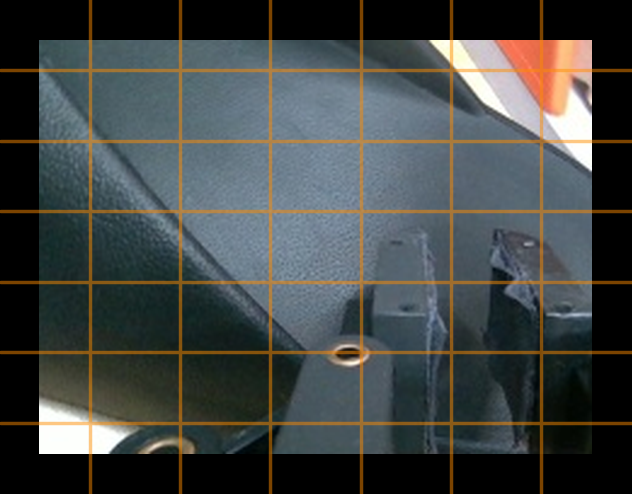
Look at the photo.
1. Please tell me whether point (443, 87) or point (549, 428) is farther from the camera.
point (443, 87)
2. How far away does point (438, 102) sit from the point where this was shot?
15.0 cm
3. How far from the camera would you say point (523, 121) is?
16.1 cm
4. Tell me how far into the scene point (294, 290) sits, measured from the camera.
10.8 cm
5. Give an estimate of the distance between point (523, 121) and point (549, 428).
11.6 cm
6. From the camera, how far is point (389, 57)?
15.0 cm
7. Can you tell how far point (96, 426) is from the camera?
11.3 cm
